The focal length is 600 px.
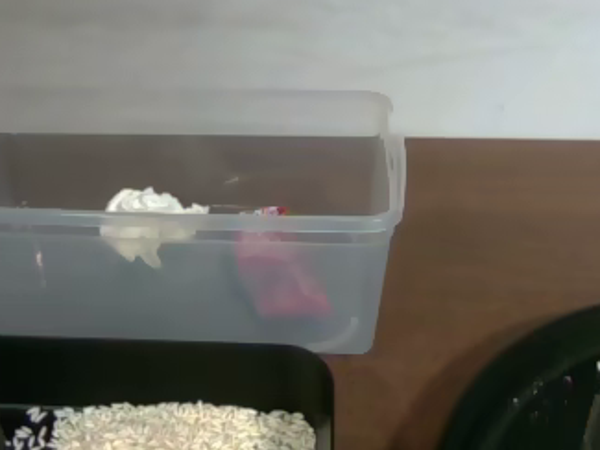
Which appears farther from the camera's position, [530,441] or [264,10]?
[264,10]

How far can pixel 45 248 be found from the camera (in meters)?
0.309

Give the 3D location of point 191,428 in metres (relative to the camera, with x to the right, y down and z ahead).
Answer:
(-0.054, 0.101, 0.299)

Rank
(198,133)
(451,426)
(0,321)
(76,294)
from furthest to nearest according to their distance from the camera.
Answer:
(198,133) → (0,321) → (76,294) → (451,426)

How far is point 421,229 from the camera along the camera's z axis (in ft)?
1.540

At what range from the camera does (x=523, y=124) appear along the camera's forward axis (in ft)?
1.990

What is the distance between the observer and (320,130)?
0.449 m

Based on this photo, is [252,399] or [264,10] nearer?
[252,399]

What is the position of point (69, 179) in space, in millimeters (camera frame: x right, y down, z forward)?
(-190, -37, 492)

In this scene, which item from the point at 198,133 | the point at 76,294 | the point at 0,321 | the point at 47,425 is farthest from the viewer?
the point at 198,133

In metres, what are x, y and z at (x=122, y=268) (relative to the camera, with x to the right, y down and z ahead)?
(-0.093, 0.023, 0.314)

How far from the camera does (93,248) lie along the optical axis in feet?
1.002

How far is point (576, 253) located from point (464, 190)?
0.116 meters

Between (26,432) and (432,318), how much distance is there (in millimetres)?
238

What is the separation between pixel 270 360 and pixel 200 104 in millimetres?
228

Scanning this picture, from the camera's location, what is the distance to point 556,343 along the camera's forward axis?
1.089ft

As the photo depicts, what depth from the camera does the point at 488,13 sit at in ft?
1.814

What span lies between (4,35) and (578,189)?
1.872 ft

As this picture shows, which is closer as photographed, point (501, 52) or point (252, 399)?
point (252, 399)

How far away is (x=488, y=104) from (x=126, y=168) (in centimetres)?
35.7

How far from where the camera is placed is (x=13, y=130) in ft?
1.547

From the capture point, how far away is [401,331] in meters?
0.367

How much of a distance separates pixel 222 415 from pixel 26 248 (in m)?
0.133
